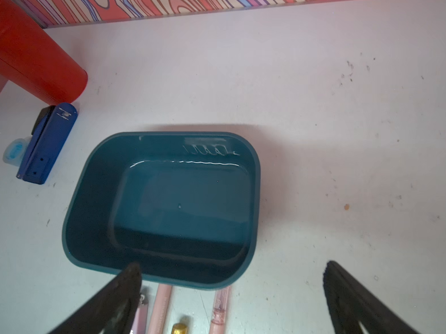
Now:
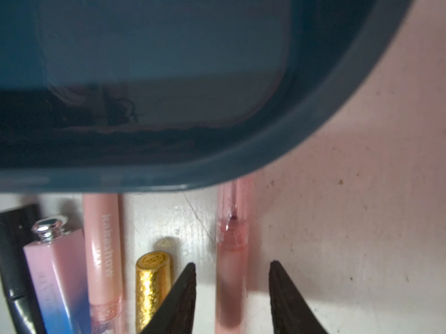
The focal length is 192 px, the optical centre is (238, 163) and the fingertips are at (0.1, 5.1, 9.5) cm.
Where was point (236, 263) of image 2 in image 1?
[218, 331]
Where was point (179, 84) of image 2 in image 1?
[205, 243]
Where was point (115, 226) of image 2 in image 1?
[166, 304]
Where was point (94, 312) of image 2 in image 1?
out of view
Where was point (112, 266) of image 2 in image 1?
[160, 326]
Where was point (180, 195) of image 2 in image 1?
[198, 293]
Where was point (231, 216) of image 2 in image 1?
[219, 307]
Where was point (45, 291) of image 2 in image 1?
out of view
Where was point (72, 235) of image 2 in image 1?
[144, 306]
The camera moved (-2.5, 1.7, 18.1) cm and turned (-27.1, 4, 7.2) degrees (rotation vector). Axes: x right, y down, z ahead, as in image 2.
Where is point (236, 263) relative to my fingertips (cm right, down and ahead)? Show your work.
Match in image 1: (218, 331)
Lens distortion: small, but non-square pixels can throw off triangulation
Depth ≈ 10.4 cm
Right of the camera ≈ -0.1 cm
Down from the camera ≈ 5.1 cm
From the fingertips = (right, down, depth) - fingertips = (-0.1, 5.1, 10.4) - (0.1, 5.1, 9.5) = (-0.2, 0.0, 0.9) cm
Between the fingers? maybe
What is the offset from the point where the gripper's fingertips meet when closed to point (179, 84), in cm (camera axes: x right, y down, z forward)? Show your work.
Match in image 1: (205, 243)
Lens distortion: small, but non-square pixels can throw off triangulation
Depth ≈ 10.3 cm
Right of the camera ≈ -3.1 cm
Down from the camera ≈ -4.0 cm
From the fingertips = (right, down, depth) - fingertips = (-3.1, -4.0, 10.3) - (0.1, 5.1, 9.5) = (-3.2, -9.1, 0.8) cm
Between the fingers? no
